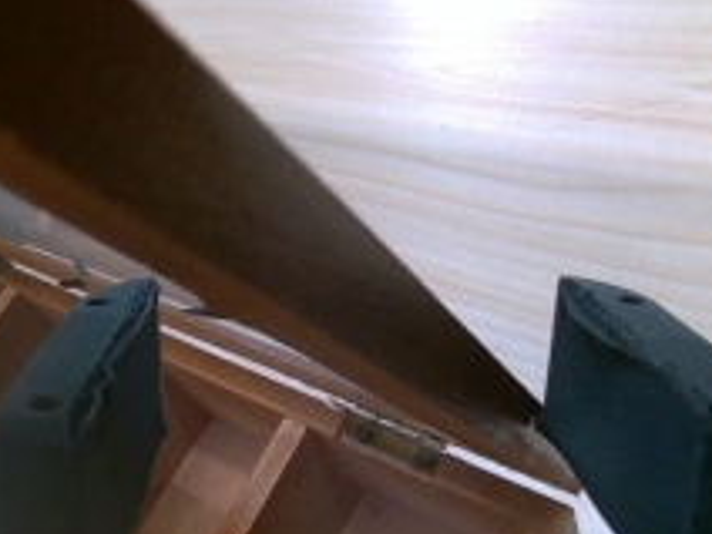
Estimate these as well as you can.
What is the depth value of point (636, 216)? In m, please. 0.249 m
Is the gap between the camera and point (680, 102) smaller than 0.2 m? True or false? false
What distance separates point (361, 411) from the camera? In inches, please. 7.1 in
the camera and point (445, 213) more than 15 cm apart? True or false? true
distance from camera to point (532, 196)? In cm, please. 26.6 cm
